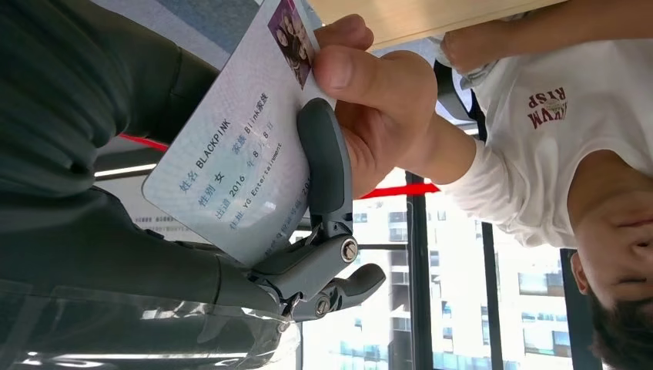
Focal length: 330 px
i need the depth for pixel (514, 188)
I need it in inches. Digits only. 24.6
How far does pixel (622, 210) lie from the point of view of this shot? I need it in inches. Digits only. 19.0
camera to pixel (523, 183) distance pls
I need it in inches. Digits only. 24.7
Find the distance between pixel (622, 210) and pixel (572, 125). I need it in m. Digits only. 0.181
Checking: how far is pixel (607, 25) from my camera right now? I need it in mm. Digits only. 429
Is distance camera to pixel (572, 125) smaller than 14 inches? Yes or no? no
